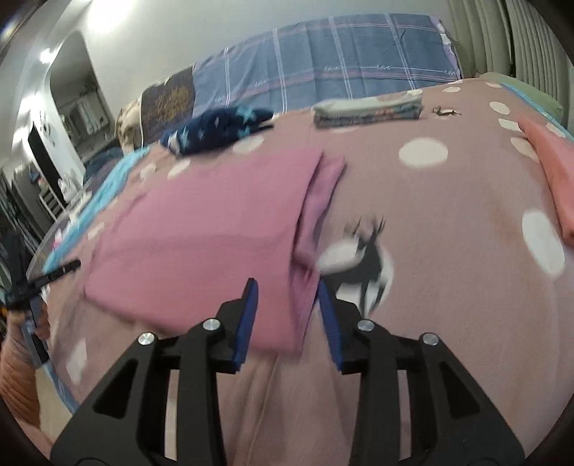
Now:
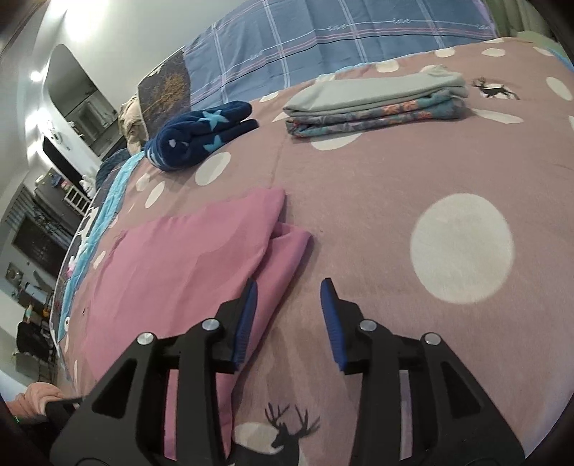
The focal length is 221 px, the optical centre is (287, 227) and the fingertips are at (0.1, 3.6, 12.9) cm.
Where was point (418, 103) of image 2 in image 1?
[394, 110]
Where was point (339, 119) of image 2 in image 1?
[348, 116]
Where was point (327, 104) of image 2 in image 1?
[339, 109]
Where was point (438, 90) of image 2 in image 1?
[406, 103]
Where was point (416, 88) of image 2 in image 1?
[395, 102]
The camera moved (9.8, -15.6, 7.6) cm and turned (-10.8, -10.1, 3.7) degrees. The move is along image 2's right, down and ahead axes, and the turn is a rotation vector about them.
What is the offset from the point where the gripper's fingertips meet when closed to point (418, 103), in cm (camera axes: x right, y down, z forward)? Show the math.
Same point in image 1: (394, 110)
Lens distortion: too large to triangulate
Estimated depth ≈ 16.5 cm
Right of the camera ≈ 13.0 cm
Down from the camera ≈ -12.2 cm
From the fingertips = (right, down, depth) − fingertips = (13.0, -12.2, 16.5) − (0.1, 3.6, 12.9) = (12.9, -15.8, 3.6) cm
Is that point where the fingertips would close? no
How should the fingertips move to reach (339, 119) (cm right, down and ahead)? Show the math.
Same point in image 1: (348, 116)
Lens distortion: too large to triangulate
Estimated depth ≈ 21.5 cm
Right of the camera ≈ 5.6 cm
Down from the camera ≈ -11.7 cm
From the fingertips = (right, down, depth) − fingertips = (5.6, -11.7, 21.5) − (0.1, 3.6, 12.9) = (5.5, -15.3, 8.6) cm
Is that point where the fingertips would close? no
